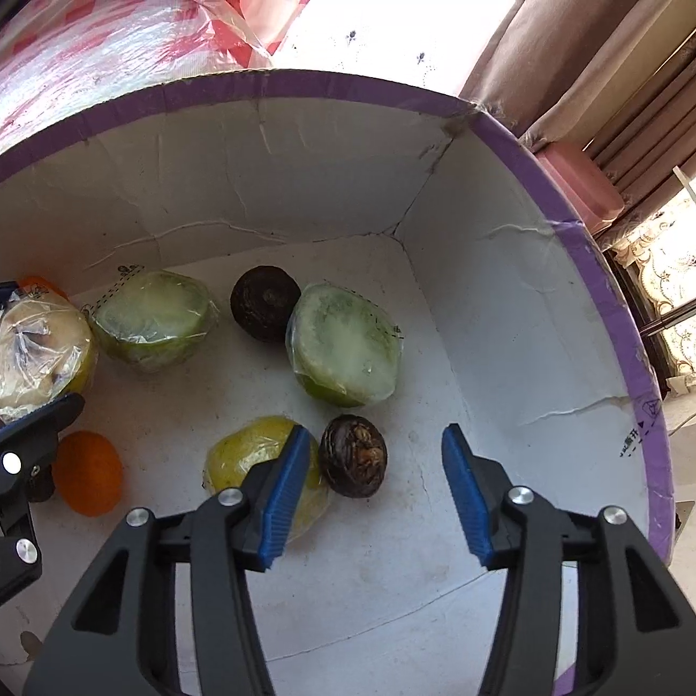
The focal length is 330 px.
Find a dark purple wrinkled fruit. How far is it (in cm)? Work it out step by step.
Pixel: (353, 453)
Endpoints: (319, 456), (386, 456)
Span in pixels = 386 − 319 = 67 px
Physical span ≈ 3.1 cm
Depth = focal length × physical span ÷ span in pixels = 330 × 3.1 ÷ 67 = 15.3 cm
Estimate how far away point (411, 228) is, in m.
0.203
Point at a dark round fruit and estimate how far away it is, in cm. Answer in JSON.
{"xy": [264, 298], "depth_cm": 15.5}
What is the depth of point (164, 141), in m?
0.097
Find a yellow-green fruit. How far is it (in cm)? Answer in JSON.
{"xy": [261, 440], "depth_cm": 13.7}
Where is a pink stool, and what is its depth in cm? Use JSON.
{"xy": [582, 182], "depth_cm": 66.4}
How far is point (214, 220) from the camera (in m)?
0.155
